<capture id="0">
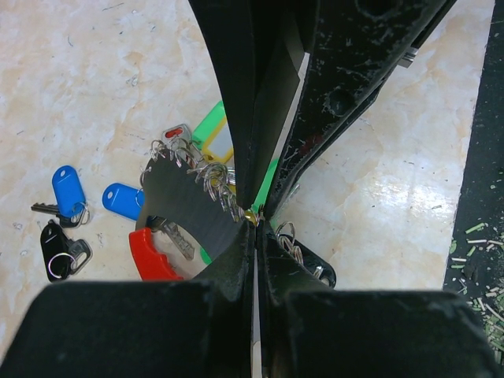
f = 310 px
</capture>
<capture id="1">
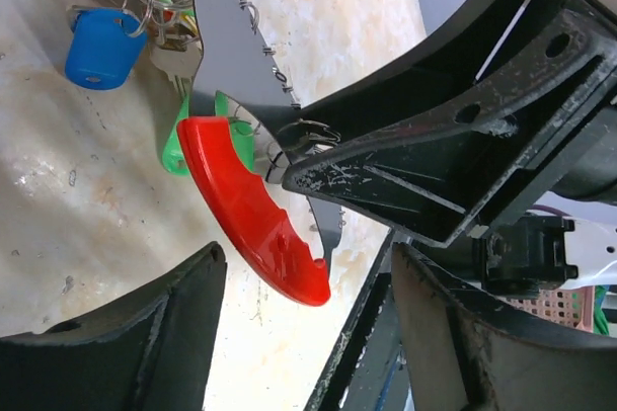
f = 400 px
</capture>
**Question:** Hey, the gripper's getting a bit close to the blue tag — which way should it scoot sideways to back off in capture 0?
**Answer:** right

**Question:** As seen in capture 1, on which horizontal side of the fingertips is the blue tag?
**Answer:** left

